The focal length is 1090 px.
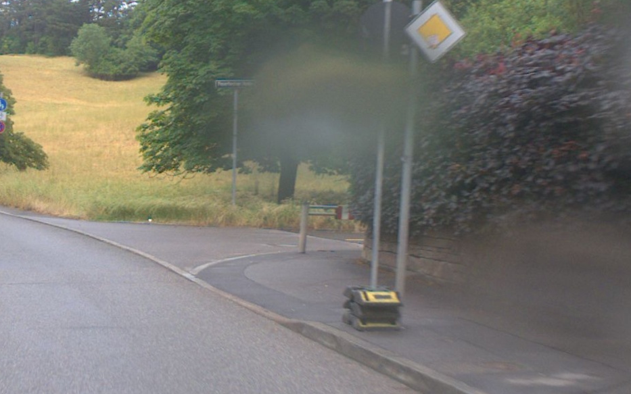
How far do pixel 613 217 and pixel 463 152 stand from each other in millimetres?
3195

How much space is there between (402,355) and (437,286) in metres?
5.70

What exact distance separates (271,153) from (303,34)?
4326 mm

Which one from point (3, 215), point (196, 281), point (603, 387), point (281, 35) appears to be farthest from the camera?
point (281, 35)

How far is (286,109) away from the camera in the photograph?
110ft

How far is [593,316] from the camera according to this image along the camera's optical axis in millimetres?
11148

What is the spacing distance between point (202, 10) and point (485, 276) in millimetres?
21188

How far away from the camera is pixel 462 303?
12.8 m

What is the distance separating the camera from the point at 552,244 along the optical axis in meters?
12.1

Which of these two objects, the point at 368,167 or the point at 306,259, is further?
the point at 306,259

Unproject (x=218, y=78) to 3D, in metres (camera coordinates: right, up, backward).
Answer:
(-2.86, 3.33, -32.06)

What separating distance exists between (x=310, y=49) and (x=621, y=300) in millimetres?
22575

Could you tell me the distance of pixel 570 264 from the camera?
11.7 m

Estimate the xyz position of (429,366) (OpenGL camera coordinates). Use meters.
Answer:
(0.84, -1.19, -8.18)

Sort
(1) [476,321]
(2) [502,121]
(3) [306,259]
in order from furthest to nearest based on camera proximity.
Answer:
(3) [306,259]
(2) [502,121]
(1) [476,321]

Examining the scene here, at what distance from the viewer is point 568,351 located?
29.6 ft

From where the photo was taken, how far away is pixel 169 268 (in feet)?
55.4

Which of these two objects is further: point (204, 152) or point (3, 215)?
point (204, 152)

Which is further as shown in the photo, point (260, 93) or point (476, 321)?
point (260, 93)

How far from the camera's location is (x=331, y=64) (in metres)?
32.6

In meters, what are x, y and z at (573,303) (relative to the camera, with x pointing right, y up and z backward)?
(2.65, -1.05, -11.57)

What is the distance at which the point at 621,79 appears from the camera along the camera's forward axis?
35.3 ft

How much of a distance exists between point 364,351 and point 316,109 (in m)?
25.8
